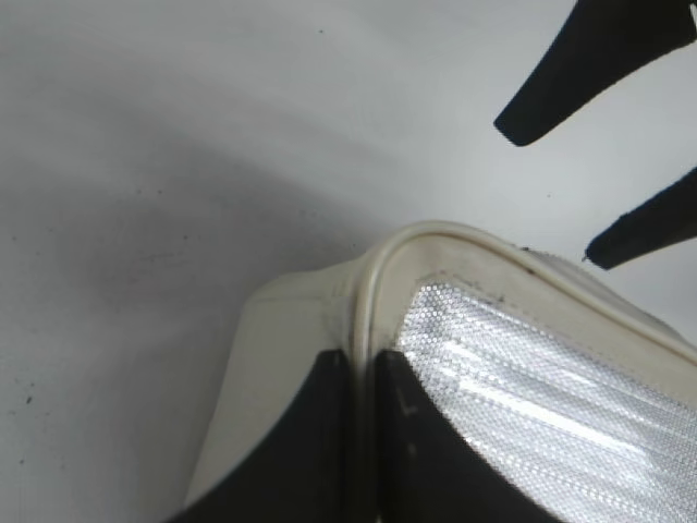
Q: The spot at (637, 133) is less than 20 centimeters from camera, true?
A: Nope.
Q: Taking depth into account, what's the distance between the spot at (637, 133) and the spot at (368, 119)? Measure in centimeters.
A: 18.5 centimeters.
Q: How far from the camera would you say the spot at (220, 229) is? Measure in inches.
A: 10.3 inches.
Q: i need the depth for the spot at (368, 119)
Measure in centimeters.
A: 29.7 centimeters.
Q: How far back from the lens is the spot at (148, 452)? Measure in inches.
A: 9.3 inches.
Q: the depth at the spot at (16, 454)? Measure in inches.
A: 8.8 inches.
